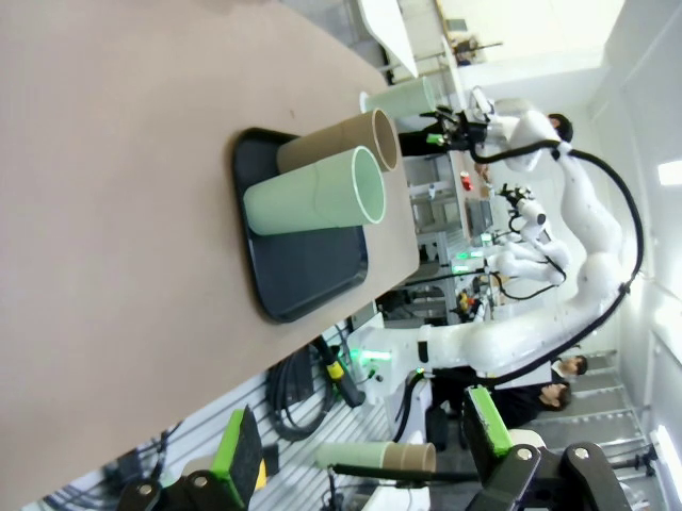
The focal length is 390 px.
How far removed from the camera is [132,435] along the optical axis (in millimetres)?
287

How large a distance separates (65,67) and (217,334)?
31.7 cm

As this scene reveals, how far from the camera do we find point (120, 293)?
305 mm

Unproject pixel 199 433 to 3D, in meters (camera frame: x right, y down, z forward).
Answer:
(-0.213, 0.260, 0.521)

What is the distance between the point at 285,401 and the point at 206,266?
38.9 centimetres

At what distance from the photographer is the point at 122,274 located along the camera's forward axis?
30.8 cm

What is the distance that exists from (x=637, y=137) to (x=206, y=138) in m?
4.126

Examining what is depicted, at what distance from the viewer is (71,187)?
0.268 metres

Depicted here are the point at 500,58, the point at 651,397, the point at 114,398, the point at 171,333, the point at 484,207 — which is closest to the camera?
the point at 114,398

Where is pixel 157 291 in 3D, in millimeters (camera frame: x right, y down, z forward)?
(-175, 28, 342)

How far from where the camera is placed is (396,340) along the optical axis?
968 millimetres

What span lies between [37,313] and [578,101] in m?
5.272

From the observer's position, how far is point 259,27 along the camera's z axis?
0.532 m

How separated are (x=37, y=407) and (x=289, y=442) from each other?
1.852 feet

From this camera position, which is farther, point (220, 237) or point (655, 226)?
point (655, 226)

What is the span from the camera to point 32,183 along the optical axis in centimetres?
23.4

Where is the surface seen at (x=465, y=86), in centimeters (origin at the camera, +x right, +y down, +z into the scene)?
(133.0, -187.7, 373.5)

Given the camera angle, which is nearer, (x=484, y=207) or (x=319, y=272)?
(x=319, y=272)

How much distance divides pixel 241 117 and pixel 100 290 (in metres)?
0.299

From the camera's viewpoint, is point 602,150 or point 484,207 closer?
point 484,207

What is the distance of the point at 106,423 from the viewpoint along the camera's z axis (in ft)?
0.876

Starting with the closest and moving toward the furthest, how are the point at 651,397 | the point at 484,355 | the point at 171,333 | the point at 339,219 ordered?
the point at 171,333 < the point at 339,219 < the point at 484,355 < the point at 651,397

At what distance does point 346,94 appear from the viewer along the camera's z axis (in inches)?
31.60
